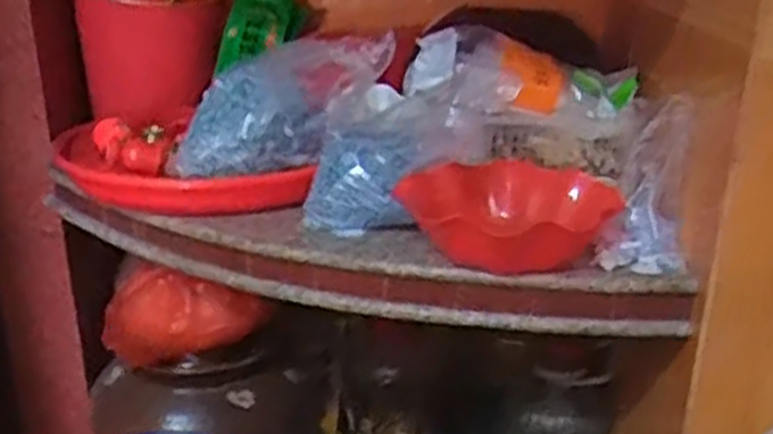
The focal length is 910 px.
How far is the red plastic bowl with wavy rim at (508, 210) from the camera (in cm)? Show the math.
Edges: (395, 198), (623, 198)
Actual span ≈ 23.7 cm
Apparent span = 623 - 395 = 228 px
Distance from the camera = focal length · actual span / apparent span = 910 · 23.7 / 228 = 94.6 cm
